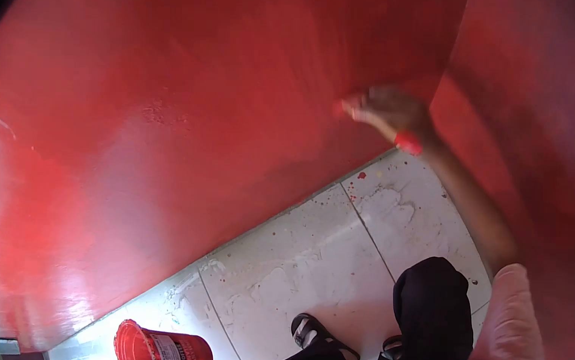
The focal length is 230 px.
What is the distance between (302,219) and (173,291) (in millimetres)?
616

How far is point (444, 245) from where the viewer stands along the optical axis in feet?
1.847

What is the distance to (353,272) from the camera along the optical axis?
0.630m

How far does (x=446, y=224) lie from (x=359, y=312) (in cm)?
37.7

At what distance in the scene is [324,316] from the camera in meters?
0.612

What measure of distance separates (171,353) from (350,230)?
1.936 feet

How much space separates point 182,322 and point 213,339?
158 mm

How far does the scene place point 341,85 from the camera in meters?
0.324

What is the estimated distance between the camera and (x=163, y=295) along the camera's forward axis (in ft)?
2.592

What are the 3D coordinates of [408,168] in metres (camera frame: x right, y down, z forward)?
(0.379, -0.045, 0.664)

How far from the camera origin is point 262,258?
0.723 m

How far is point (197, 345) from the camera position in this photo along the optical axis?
0.209 m

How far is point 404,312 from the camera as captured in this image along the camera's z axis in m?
0.327

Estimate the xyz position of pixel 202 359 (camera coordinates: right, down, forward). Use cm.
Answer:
(-10.6, 20.5, 19.8)

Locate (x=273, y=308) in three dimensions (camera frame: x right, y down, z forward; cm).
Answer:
(-5.1, 40.5, 66.0)

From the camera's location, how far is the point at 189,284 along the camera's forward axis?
0.772 metres

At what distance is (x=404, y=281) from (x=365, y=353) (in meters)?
0.387
